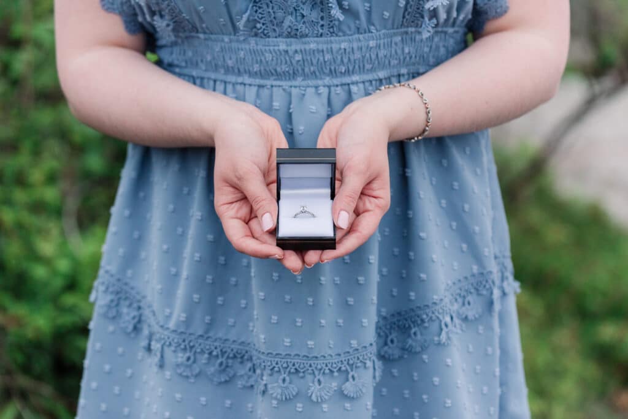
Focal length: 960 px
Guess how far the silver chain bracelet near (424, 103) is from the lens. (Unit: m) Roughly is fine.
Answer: approx. 0.91 m
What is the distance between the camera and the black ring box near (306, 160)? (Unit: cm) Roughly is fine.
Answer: approx. 84 cm
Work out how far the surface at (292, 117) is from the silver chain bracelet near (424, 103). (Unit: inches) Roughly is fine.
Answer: approx. 5 in
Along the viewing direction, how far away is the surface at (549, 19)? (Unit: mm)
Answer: approx. 947 mm
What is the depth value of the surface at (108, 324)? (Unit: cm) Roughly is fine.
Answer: approx. 103 cm
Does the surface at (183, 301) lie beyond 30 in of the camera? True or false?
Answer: true
